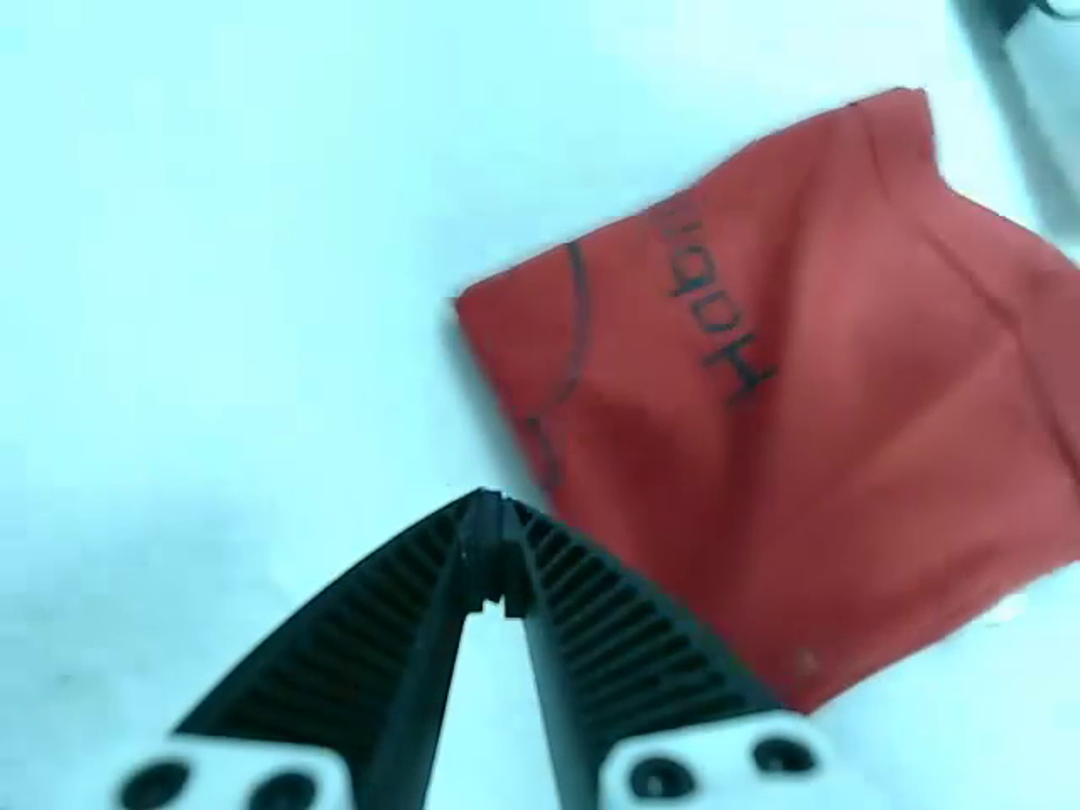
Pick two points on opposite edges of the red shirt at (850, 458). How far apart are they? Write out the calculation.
Real size ≈ 14.2 cm
Endpoints: (706, 175), (941, 637)
Apparent size = √((941 − 706)² + (637 − 175)²) = 518 px
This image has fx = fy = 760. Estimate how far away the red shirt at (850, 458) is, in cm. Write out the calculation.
Depth = focal length × real size / apparent size = 760 × 14.2 / 518 = 20.8 cm
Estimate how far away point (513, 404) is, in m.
0.21
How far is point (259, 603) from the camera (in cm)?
21.2
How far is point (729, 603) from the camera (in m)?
0.20
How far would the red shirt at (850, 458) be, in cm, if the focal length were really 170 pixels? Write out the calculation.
Depth = focal length × real size / apparent size = 170 × 14.2 / 518 = 4.7 cm
